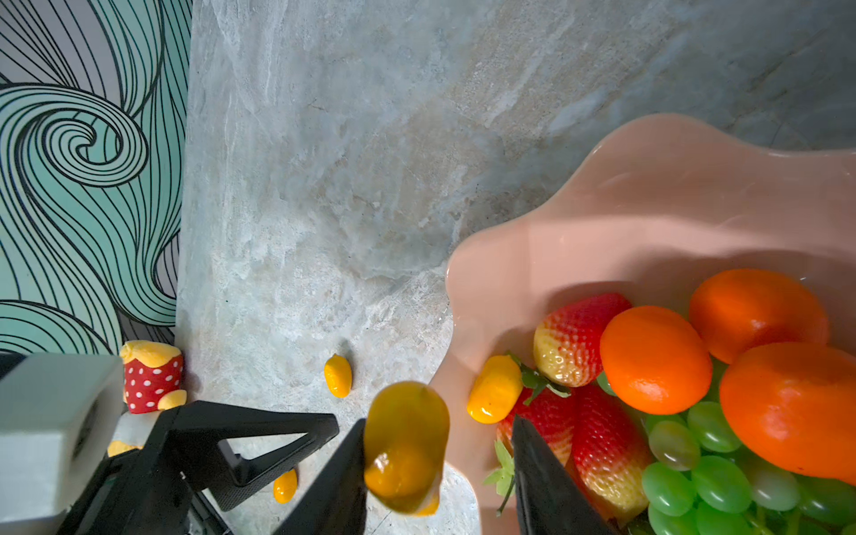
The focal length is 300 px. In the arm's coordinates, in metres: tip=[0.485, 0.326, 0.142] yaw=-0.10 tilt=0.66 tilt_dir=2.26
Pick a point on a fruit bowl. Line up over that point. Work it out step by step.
Fruit bowl: at (679, 203)
Spot straight below the gripper: (437, 436)
Offset right in the image ≈ 0.075 m
Offset up in the image ≈ 0.077 m
Image right, in the arm's axes = (cos(yaw), sin(yaw)) = (cos(-0.10), sin(-0.10)) = (0.995, -0.100)
Image up, in the arm's axes = (-sin(yaw), cos(yaw)) = (0.100, 0.995)
Move = offset right * image right + offset up * image up = 0.075 * (0.995, -0.100) + 0.077 * (0.100, 0.995) = (0.082, 0.069) m
New position = tip + move = (0.485, 0.326) + (0.082, 0.069) = (0.567, 0.395) m
Distance to move = sqrt(0.082^2 + 0.069^2) = 0.107 m
Lined up to begin with (within 0.02 m)? 0.107 >= 0.02, so no
